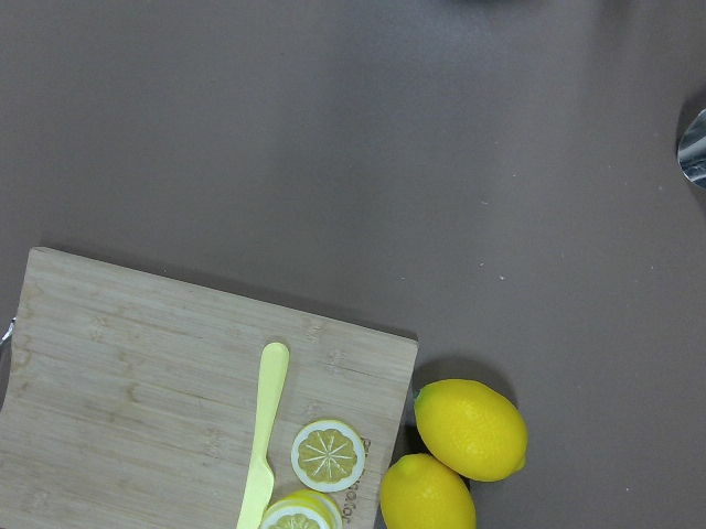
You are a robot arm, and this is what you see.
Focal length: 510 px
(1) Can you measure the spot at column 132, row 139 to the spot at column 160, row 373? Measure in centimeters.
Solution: about 19.8 centimeters
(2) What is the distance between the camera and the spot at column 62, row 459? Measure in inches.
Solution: about 16.7 inches
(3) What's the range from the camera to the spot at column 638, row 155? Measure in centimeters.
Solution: about 40.8 centimeters
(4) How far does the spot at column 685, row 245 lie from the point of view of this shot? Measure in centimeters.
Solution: about 40.7 centimeters
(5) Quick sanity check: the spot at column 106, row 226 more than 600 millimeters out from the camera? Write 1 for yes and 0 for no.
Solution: 0
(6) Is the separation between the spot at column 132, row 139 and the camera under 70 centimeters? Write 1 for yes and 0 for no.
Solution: 1
